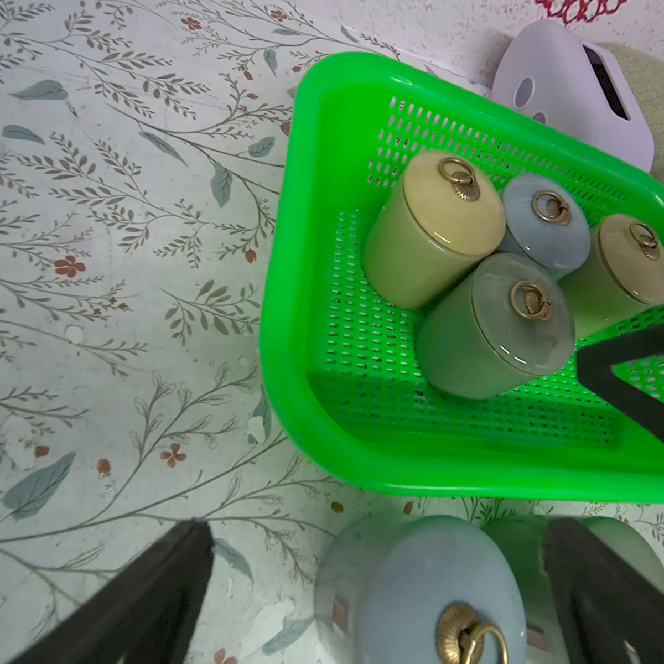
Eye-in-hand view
Prompt: The tea canister at pixel (x=437, y=229) length? Use meters. Answer in a sentence.
Response: That's around 0.109 meters.

Prompt: What gripper opening do I need for the tea canister at pixel (x=437, y=229)? Use meters. Tell me briefly.
Response: 0.071 meters

Prompt: Can you tell how far the green basket at pixel (x=544, y=444) is from the camera? Use meters. Tell me briefly.
Response: 0.305 meters.

Prompt: how far away is the tea canister at pixel (x=437, y=229) from the camera in this shot
Use meters. Answer in a sentence.
Response: I'd say 0.229 meters.

Prompt: Next, the distance between the tea canister at pixel (x=437, y=229) and the green basket at pixel (x=544, y=444). Use meters. Tell me briefly.
Response: About 0.192 meters, straight-line.

